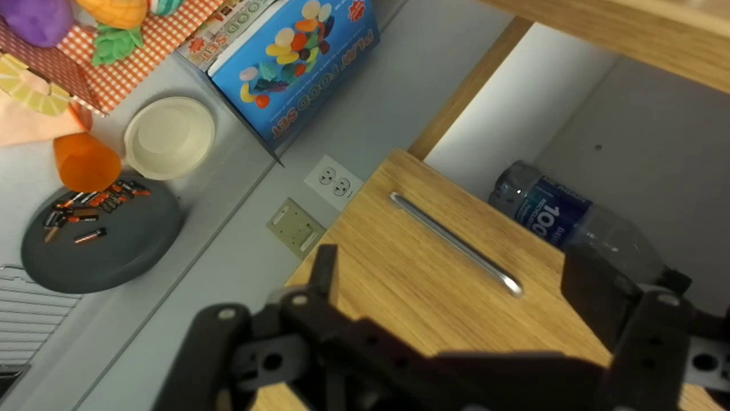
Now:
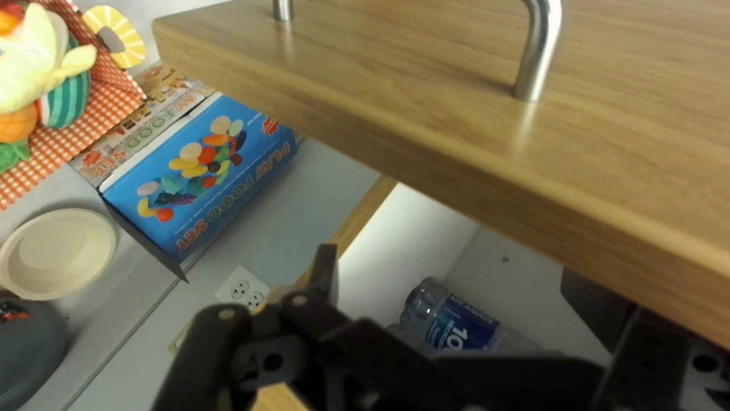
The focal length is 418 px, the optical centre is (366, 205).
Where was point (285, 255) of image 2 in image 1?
[368, 145]
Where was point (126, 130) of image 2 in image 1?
[224, 16]
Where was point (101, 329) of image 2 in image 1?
[207, 209]
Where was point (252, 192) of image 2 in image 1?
[337, 81]
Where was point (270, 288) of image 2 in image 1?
[355, 176]
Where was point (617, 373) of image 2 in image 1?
on the gripper
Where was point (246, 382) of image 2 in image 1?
on the gripper
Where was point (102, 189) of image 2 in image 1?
[211, 73]
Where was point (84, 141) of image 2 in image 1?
[188, 28]
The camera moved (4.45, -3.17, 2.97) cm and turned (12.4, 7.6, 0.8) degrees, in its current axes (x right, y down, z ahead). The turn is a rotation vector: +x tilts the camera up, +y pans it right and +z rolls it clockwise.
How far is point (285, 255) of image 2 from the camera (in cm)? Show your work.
In image 1: (368, 145)
Lens distortion: small
With the camera's turn undone = (368, 145) rotated by (-12.4, -7.6, -0.8) degrees = (312, 236)
Disparity in x = 312 - 285 = 27 px
Pixels from centre = 312 - 366 = -54 px
Depth = (focal length * move right - pixels from centre * move ahead) / disparity = (418 * 4.45 - (-54) * 2.97) / 27 = (1860.1 - (-160.38)) / 27 = 2020.48 / 27 = 74.8 cm
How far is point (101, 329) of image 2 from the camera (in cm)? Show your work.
In image 1: (207, 209)
Lens distortion: small
With the camera's turn undone = (207, 209) rotated by (-12.4, -7.6, -0.8) degrees = (135, 307)
Disparity in x = 135 - 101 = 34 px
Pixels from centre = 135 - 366 = -231 px
Depth = (focal length * move right - pixels from centre * move ahead) / disparity = (418 * 4.45 - (-231) * 2.97) / 34 = (1860.1 - (-686.07)) / 34 = 2546.17 / 34 = 74.9 cm
